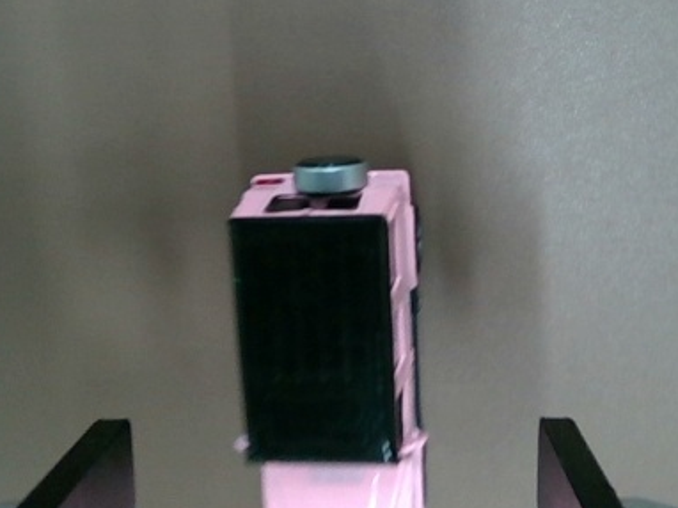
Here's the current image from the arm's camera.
For the fingers to line up with the small round grey spare wheel located at [331, 176], the hand should shift 3 millimeters to the left.
The gripper, to aim squarely at the small round grey spare wheel located at [331, 176], must move in the image up.
